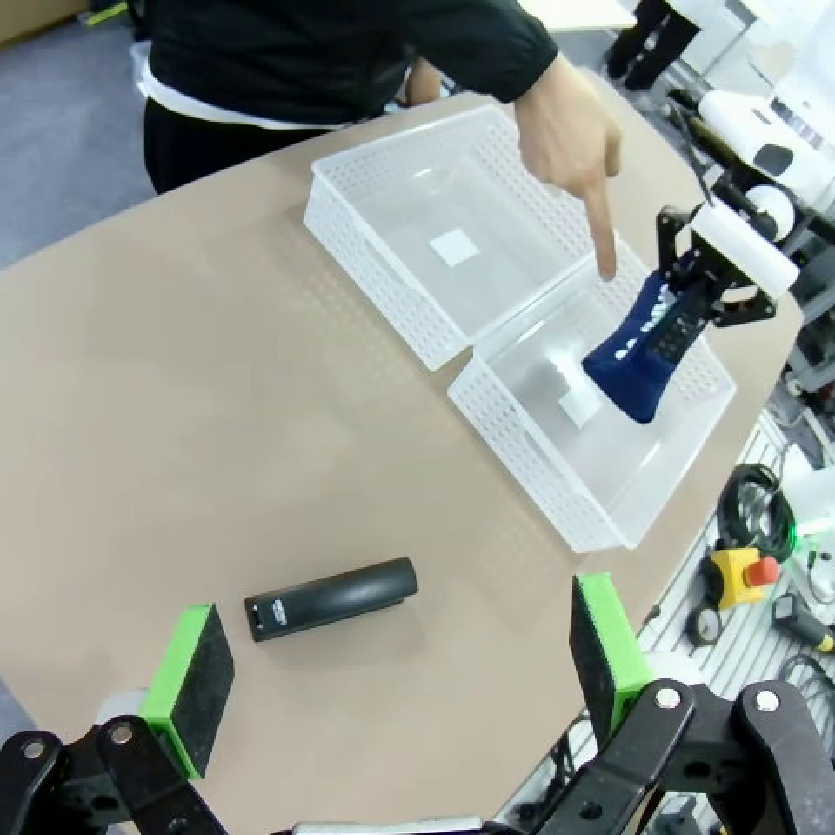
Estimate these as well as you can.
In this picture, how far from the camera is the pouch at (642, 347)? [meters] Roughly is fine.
That's 0.45 m.
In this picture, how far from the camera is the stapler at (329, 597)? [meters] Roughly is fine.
That's 0.42 m.
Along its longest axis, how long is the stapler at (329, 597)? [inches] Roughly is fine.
5 in, roughly.
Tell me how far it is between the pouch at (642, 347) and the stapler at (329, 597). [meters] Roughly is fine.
0.30 m or so.
